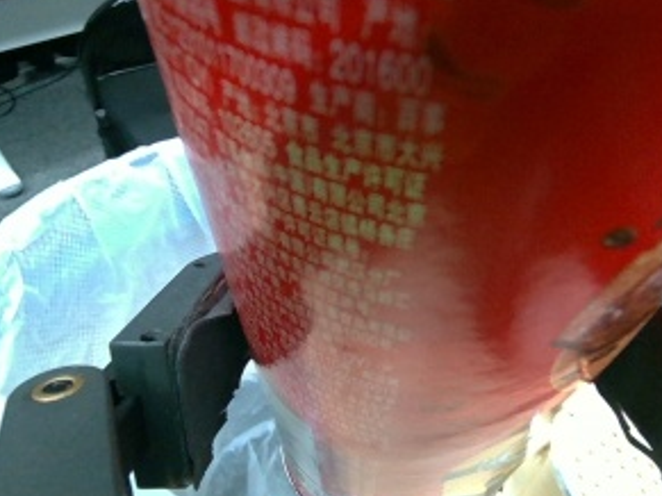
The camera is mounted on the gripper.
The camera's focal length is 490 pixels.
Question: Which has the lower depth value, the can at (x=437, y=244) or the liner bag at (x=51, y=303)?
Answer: the can

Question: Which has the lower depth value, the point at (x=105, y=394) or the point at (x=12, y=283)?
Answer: the point at (x=105, y=394)

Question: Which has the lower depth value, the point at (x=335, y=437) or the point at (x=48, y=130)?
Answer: the point at (x=335, y=437)

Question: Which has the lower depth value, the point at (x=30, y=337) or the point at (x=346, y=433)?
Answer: the point at (x=346, y=433)

